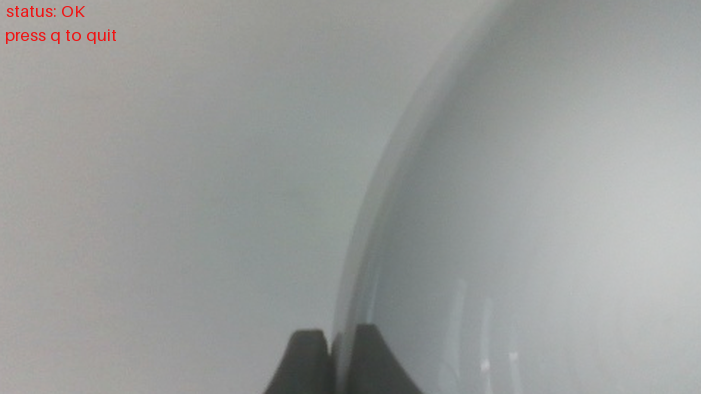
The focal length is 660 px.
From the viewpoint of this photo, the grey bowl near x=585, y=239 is 135 mm away.
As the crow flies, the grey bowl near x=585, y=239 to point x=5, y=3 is 215 mm.
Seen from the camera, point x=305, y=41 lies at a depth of 274 mm.
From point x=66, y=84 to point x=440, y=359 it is 183 mm.
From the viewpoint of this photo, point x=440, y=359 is 131 mm away.
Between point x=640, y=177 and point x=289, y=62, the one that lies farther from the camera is point x=289, y=62.
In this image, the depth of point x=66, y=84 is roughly 244 mm.
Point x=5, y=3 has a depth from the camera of 238 mm.
